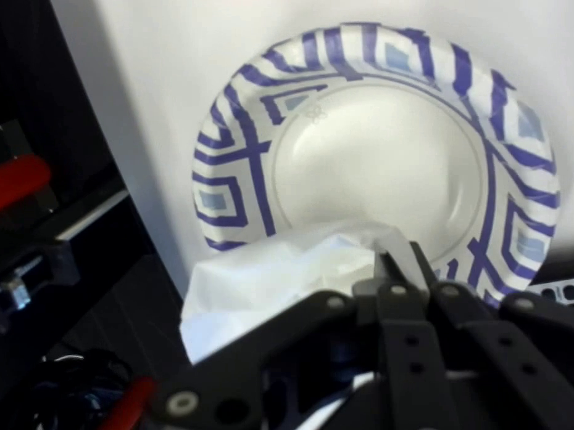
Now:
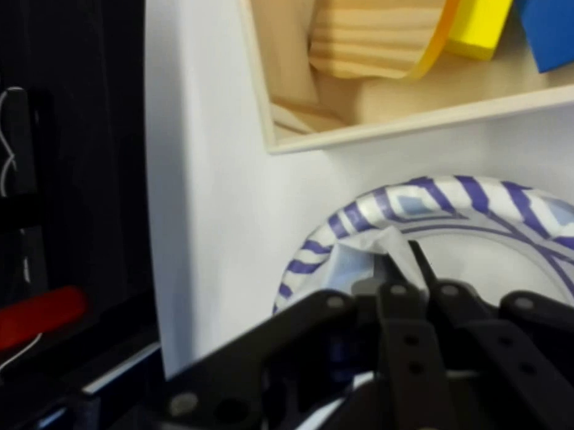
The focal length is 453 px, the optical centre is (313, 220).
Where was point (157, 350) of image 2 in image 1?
[127, 196]
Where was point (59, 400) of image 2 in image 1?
[31, 247]
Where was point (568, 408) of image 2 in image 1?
on the gripper
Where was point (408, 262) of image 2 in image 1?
moved
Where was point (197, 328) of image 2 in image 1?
[157, 168]
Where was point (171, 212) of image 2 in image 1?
[92, 47]
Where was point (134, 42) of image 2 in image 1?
out of view
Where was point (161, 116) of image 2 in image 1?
out of view
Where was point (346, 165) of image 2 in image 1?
out of view
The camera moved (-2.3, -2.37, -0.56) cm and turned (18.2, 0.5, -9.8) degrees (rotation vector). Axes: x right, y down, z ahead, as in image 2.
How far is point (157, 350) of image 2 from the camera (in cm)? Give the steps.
In image 1: (127, 196)
Lens distortion: small
Without the rotation = (127, 196) rotated by (-18.2, -0.5, 9.8) degrees = (112, 309)
Parallax in x = 112 - 157 = -45 px
Pixels from centre = 112 - 313 = -201 px
Depth = (focal length × move right - pixels from centre × move ahead) / parallax = (453 × (-2.3) - (-201) × (-0.56)) / (-45) = (-1041.9 - 112.56) / (-45) = -1154.46 / (-45) = 25.7 cm
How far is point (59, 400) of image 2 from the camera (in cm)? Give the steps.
In image 1: (31, 247)
Lens distortion: small
Without the rotation = (31, 247) rotated by (-18.2, -0.5, 9.8) degrees = (-4, 345)
Parallax in x = -4 - 59 = -63 px
Pixels from centre = -4 - 313 = -317 px
Depth = (focal length × move right - pixels from centre × move ahead) / parallax = (453 × (-2.3) - (-317) × (-0.56)) / (-63) = (-1041.9 - 177.52) / (-63) = -1219.42 / (-63) = 19.4 cm
